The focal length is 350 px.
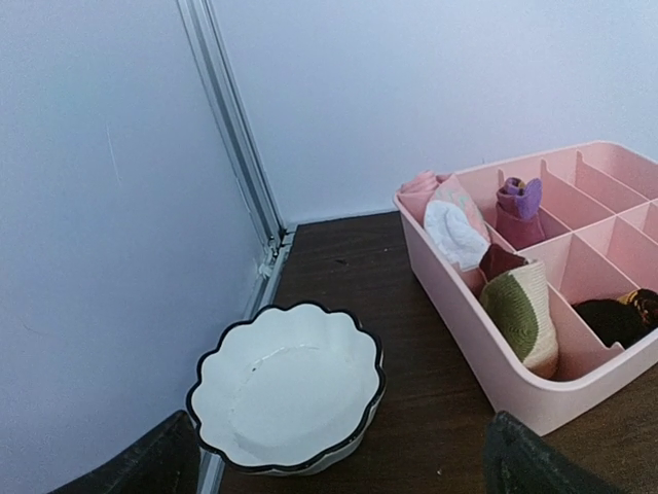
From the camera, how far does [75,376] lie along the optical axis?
17.0 cm

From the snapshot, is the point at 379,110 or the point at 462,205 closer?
the point at 462,205

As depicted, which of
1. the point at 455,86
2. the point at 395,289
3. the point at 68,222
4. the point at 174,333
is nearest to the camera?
the point at 68,222

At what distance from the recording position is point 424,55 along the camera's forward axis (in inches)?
13.84

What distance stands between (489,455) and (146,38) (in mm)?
399

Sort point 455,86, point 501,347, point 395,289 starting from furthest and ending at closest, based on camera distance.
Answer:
point 455,86 → point 395,289 → point 501,347

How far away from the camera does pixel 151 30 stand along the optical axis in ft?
0.868

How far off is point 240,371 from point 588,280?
0.290 meters

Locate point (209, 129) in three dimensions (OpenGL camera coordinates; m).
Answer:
(-0.156, 0.156, -0.381)

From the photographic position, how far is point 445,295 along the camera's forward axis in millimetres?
241

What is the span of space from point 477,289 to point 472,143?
0.261 m

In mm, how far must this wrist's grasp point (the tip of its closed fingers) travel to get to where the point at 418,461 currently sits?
138

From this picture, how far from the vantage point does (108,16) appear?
7.98 inches

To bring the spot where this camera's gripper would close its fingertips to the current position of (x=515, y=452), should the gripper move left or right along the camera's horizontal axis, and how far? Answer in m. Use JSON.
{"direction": "right", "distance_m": 0.045}

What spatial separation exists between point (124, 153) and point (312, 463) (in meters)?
0.266

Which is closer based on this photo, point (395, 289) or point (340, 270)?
point (395, 289)

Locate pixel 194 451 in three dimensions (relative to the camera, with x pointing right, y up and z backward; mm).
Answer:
(-45, -60, -90)

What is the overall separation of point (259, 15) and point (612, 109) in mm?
475

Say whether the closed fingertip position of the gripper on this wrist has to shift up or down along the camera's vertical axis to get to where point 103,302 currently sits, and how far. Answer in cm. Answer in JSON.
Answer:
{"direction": "up", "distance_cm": 2.1}

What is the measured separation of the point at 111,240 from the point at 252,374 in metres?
0.155

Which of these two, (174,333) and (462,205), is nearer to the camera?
(462,205)

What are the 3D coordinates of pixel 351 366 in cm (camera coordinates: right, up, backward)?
(1.0, -8.3, -25.4)

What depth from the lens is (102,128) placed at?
21.3 centimetres

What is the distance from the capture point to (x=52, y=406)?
146mm

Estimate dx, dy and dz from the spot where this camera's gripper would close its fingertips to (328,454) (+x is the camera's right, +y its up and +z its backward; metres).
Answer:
(-0.006, -0.056, -0.078)

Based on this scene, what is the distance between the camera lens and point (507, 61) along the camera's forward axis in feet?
1.109

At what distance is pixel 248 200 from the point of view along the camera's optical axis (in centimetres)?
46.7
